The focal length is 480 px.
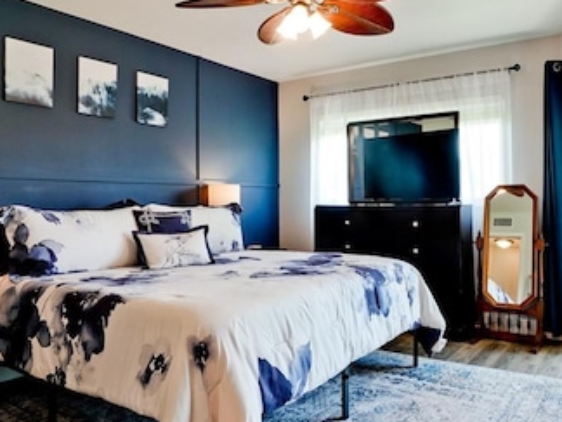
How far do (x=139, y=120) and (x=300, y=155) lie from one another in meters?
1.78

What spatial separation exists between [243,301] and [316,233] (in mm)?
2583

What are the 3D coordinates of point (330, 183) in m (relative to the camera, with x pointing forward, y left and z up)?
(4.91, -0.54, 0.29)

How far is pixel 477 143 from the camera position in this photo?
4.00m

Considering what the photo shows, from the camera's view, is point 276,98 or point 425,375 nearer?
point 425,375

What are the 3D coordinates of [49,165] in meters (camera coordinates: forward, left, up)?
(3.48, 1.55, 0.32)

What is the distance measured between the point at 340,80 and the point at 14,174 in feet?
9.89

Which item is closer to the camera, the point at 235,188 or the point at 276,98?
the point at 235,188

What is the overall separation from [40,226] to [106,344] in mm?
1169

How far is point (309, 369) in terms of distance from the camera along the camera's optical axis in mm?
2078

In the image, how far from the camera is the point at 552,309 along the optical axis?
3.46 m

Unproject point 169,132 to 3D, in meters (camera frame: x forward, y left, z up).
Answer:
(4.22, 0.93, 0.68)

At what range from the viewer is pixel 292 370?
1972 mm

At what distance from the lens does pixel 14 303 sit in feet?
8.48

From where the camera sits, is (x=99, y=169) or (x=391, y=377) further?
(x=99, y=169)

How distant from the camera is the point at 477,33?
364 cm

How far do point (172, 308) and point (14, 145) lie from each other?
208 centimetres

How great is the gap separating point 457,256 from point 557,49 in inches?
73.8

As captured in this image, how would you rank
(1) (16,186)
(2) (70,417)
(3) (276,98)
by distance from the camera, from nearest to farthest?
1. (2) (70,417)
2. (1) (16,186)
3. (3) (276,98)

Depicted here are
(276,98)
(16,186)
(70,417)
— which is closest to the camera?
(70,417)

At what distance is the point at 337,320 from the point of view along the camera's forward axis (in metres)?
2.30

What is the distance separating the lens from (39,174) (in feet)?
11.2

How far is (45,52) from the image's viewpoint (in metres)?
3.43
